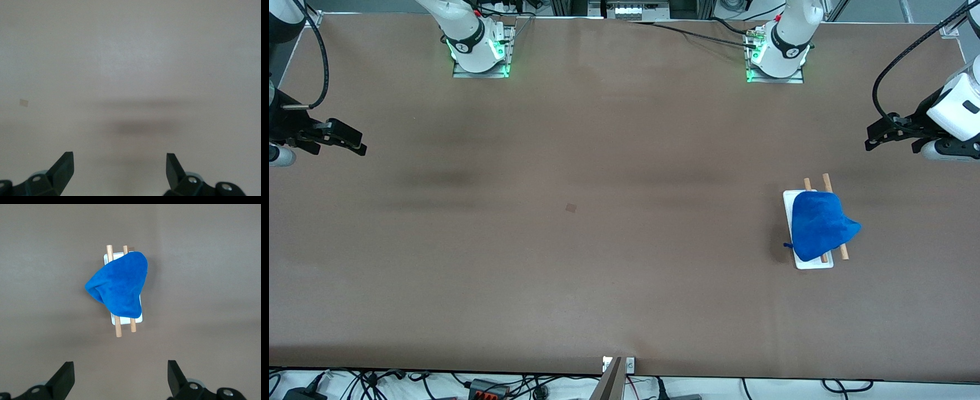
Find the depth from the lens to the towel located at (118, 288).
around 39.7 cm

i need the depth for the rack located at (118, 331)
around 42.6 cm

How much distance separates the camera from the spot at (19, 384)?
around 57.8 cm

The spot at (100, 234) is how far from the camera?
around 51.6 cm

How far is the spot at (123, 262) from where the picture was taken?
around 40.4 cm

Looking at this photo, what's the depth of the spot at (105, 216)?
around 50.9 cm

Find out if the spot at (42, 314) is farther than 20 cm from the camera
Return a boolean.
true

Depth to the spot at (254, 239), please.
around 52.3 cm

